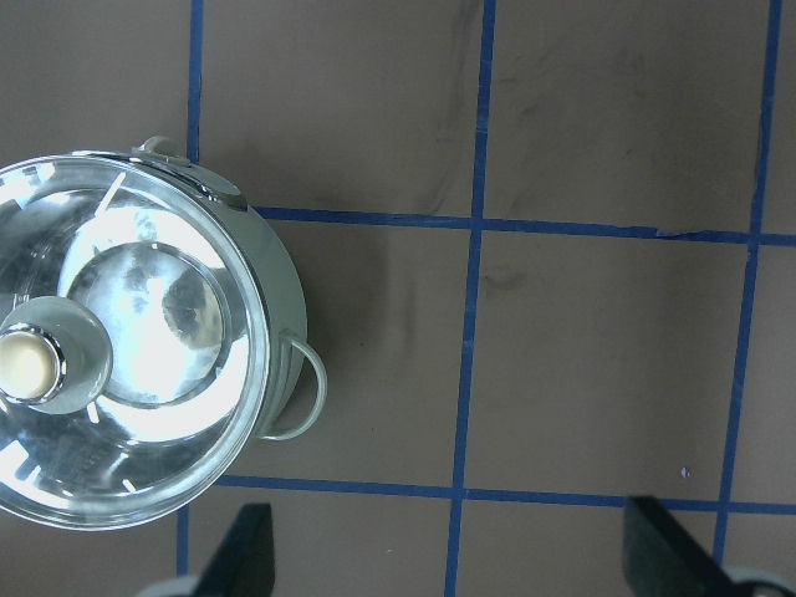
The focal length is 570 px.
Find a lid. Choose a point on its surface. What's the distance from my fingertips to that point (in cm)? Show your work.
Where the fingertips would meet: at (444, 510), depth ≈ 16.0 cm
Lid: at (133, 328), depth ≈ 41.1 cm
Ahead = object depth - fingertip depth = 41.1 - 16.0 = 25.1 cm
Right of the fingertips ≈ -20.6 cm
Down from the fingertips ≈ -3.5 cm
Total distance = sqrt(ahead^2 + right^2 + down^2) = sqrt(25.1^2 + (-20.6)^2 + (-3.5)^2) = 32.7 cm
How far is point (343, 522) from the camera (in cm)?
50.7
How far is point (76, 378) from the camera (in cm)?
31.3
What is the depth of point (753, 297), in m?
0.484
